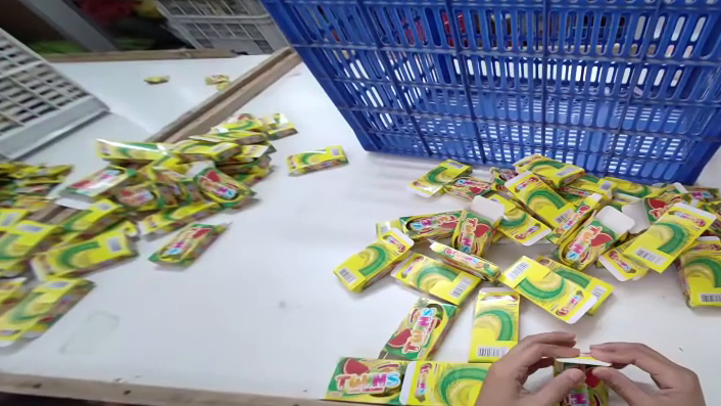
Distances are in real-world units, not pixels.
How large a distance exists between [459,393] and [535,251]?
0.263 meters

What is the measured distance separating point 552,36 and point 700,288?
442 mm

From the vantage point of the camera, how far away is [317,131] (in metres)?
0.900

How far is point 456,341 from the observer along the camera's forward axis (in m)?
0.365

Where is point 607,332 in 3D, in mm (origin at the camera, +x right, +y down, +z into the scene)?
(276, 206, 297)

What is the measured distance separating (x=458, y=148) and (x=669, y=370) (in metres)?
0.557

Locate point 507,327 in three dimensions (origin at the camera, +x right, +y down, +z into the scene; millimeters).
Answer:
(158, 194, 342)

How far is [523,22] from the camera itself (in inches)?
14.53

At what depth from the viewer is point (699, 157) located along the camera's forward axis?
349 mm

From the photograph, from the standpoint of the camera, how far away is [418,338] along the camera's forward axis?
1.264 ft

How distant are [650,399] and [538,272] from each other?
206 millimetres

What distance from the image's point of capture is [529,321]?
351mm

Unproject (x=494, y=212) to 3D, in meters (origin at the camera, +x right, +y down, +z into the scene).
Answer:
(0.166, 0.012, 0.415)

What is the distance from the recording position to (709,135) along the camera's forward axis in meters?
0.316

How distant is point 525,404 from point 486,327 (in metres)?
0.136

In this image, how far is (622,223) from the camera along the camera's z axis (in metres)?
0.323

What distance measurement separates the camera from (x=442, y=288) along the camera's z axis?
1.388 ft
